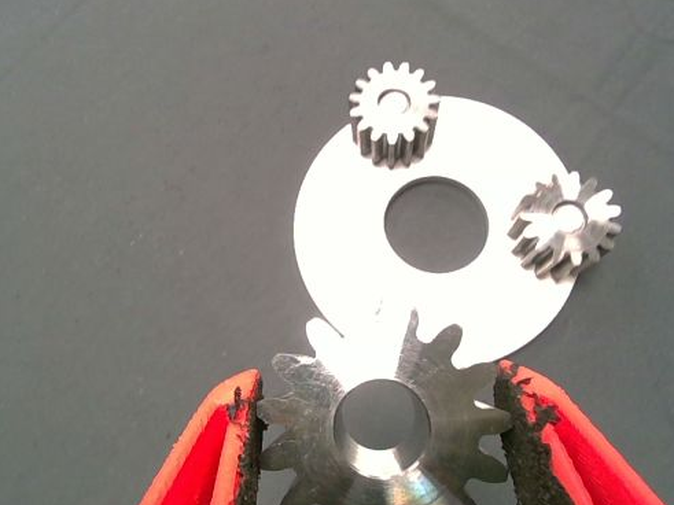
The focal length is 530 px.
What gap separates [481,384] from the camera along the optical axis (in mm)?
87

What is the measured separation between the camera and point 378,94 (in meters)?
0.248

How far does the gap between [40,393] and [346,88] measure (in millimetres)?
220

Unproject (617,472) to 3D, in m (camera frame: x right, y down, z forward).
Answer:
(0.036, 0.029, 0.068)

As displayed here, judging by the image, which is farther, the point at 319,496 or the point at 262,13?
the point at 262,13

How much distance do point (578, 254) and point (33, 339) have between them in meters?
0.259

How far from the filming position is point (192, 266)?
0.265 meters

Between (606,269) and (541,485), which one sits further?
(606,269)

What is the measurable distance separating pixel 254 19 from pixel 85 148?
12.1 centimetres

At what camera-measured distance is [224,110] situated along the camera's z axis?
289mm

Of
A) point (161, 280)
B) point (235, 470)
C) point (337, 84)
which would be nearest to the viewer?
point (235, 470)

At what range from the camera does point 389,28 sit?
0.980 feet

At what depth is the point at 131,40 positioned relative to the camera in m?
0.308

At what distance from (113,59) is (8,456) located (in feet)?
0.714

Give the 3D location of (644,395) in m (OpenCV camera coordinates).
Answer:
(0.139, 0.065, 0.236)

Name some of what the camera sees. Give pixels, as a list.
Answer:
- larger gear (383, 446)

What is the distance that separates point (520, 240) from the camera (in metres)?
0.235

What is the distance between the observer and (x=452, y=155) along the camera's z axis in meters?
0.268
